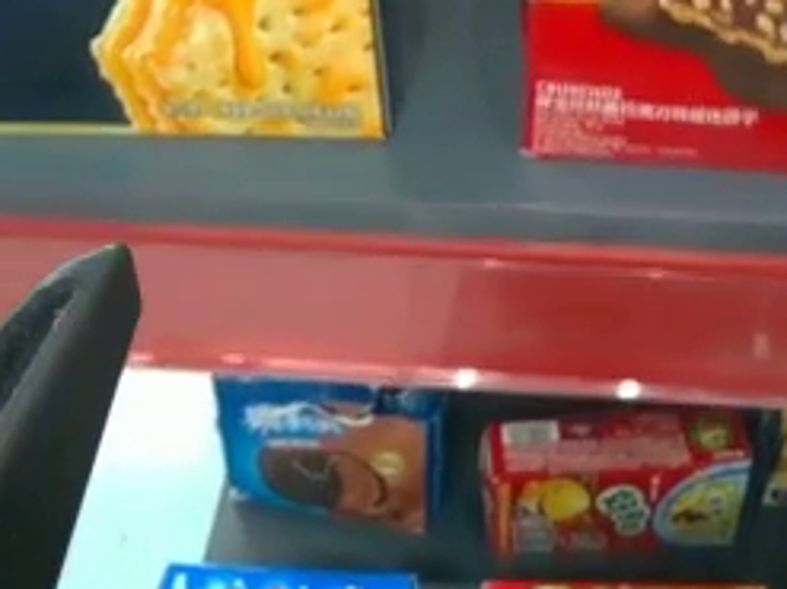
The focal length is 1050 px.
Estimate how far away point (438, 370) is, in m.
0.277
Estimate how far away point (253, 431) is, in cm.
63.5
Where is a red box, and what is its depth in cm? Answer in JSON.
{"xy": [610, 482], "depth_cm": 60.8}
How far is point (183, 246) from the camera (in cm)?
27.1
